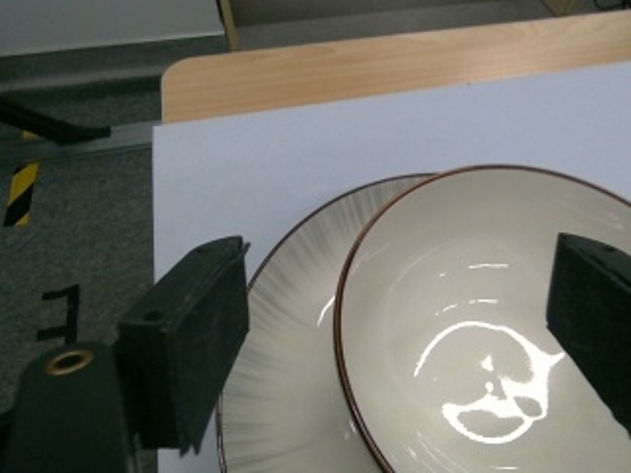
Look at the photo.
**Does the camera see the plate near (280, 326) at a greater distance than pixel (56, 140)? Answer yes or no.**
No

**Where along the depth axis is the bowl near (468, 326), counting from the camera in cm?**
It's roughly 17.9 cm from the lens.

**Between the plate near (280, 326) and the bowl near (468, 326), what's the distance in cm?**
Best guess: 8.0 cm.

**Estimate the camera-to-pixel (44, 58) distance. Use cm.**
That's 122.0 cm.

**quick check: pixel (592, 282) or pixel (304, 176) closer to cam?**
Pixel (592, 282) sits closer.

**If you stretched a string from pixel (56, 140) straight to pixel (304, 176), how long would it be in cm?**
I get 109.5 cm.

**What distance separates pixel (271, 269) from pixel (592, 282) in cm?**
approx 11.5 cm

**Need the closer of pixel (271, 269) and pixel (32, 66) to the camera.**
The closer one is pixel (271, 269).

